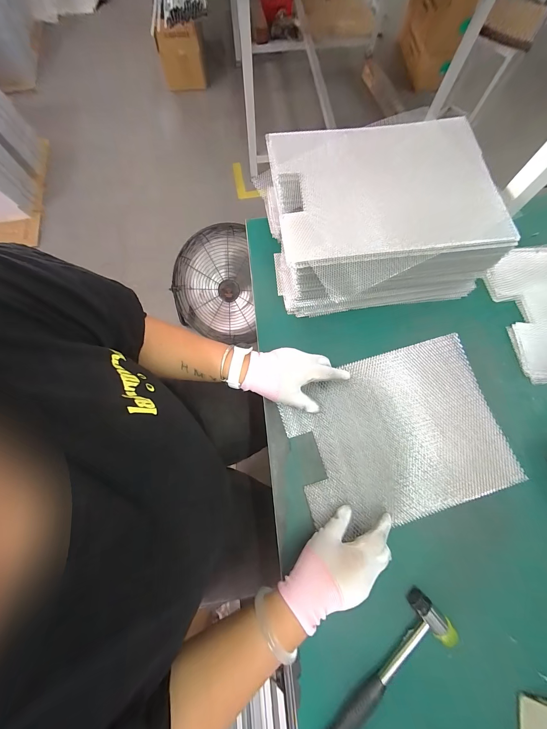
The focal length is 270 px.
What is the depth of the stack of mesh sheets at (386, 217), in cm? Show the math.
Edge pixels: (267, 216), (512, 217)
Real size across the view ≈ 42.7 cm
Size in the image = √((512 - 267)² + (217 - 216)²) = 245 px
Depth = focal length × real size / size in the image = 270 × 42.7 / 245 = 47.1 cm
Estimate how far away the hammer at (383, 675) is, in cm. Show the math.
Edge pixels: (418, 588), (333, 728)
Real size across the view ≈ 21.1 cm
Size in the image = √((418 - 333)² + (728 - 588)²) = 164 px
Depth = focal length × real size / size in the image = 270 × 21.1 / 164 = 34.7 cm
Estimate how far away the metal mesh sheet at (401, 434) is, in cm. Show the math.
Edge pixels: (304, 489), (496, 421)
Real size across the view ≈ 32.5 cm
Size in the image = √((496 - 304)² + (489 - 421)²) = 204 px
Depth = focal length × real size / size in the image = 270 × 32.5 / 204 = 43.0 cm
